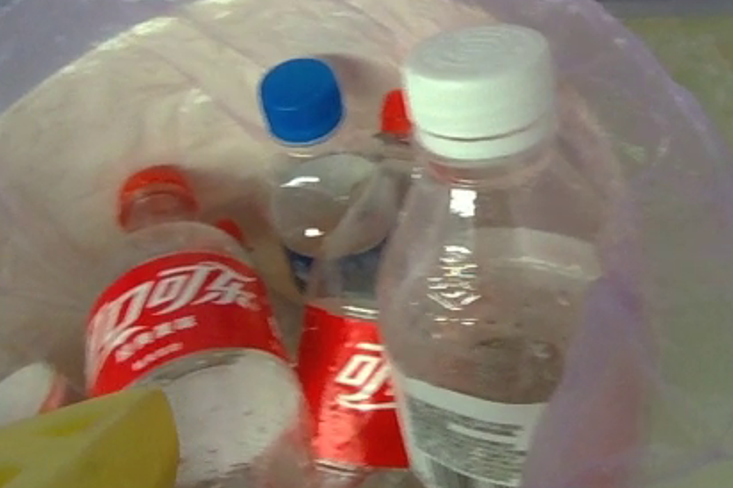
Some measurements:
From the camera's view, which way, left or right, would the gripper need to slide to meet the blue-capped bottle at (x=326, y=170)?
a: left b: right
a
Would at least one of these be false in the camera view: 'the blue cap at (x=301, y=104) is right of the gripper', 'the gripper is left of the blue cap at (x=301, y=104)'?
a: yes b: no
a
